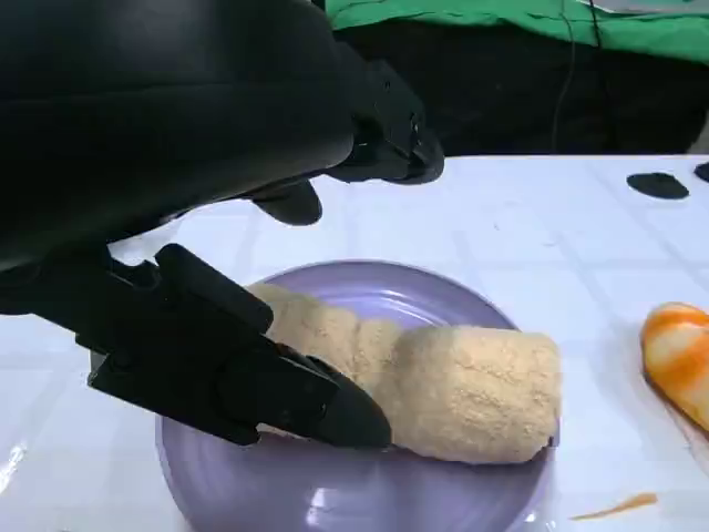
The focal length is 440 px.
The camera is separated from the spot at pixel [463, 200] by 43 centimeters.
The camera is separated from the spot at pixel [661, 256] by 35 centimeters.
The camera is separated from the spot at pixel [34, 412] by 24 centimeters.
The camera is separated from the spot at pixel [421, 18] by 71 centimeters.
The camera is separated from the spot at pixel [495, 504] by 19 centimeters.
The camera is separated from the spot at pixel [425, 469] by 21 centimeters.
